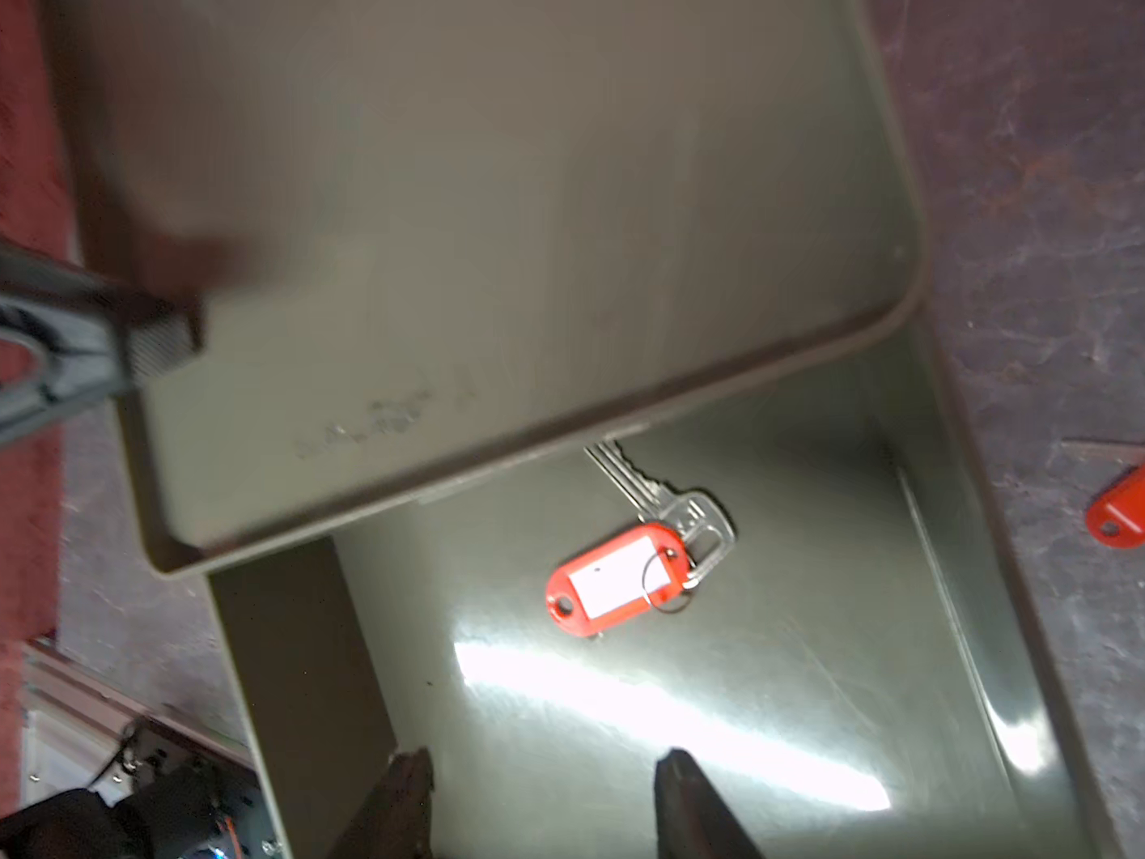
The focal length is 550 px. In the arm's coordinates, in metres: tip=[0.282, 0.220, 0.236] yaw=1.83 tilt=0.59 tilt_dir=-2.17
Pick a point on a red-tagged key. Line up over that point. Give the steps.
Red-tagged key: pixel (628, 575)
Where the gripper would land: (644, 643)
Offset right in the picture ≈ -0.004 m
Offset up in the picture ≈ 0.021 m
Picture right, in the arm's axes = (cos(yaw), sin(yaw)) = (cos(1.83), sin(1.83)) = (-0.256, 0.967)
Picture up, in the arm's axes = (-sin(yaw), cos(yaw)) = (-0.967, -0.256)
Move = offset right × picture right + offset up × picture up = -0.004 × (-0.256, 0.967) + 0.021 × (-0.967, -0.256) = (-0.019, -0.009) m
Goal = tip + move = (0.282, 0.220) + (-0.019, -0.009) = (0.263, 0.211) m
Length of the move = √((-0.019)² + (-0.009)²) = 0.021 m
Lined up to begin with (within 0.02 m)? 0.021 ≥ 0.02, so no
